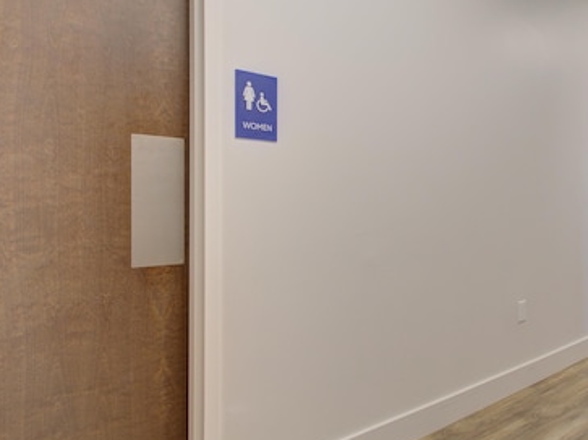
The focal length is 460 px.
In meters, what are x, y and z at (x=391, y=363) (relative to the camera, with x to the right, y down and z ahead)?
(0.45, 0.65, 2.04)

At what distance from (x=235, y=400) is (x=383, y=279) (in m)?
0.77

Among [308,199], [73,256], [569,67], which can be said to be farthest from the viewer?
[569,67]

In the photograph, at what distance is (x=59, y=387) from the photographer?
1.50 m

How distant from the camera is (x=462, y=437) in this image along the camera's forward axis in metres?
2.11

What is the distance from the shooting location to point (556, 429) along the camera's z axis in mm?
2108

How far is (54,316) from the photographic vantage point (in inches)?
58.8

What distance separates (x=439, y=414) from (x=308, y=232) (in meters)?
1.20

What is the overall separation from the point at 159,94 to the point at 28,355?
86cm

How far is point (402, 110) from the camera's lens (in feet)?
6.77

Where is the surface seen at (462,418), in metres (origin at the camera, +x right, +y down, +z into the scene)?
(0.88, 1.04, 2.29)

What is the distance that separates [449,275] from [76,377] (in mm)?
1604

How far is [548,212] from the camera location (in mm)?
2764

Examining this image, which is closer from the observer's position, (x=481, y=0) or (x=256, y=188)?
(x=256, y=188)

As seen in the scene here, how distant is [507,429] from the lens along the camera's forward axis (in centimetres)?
215

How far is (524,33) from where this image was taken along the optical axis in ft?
8.51

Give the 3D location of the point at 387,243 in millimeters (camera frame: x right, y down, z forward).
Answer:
(433, 105, 2024)

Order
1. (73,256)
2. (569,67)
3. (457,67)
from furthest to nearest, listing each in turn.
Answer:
(569,67) > (457,67) > (73,256)

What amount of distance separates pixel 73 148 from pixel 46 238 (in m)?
0.27

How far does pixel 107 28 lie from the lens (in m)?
1.55

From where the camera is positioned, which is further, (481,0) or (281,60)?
(481,0)

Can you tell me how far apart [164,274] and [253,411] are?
58 centimetres

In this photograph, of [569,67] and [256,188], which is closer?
[256,188]
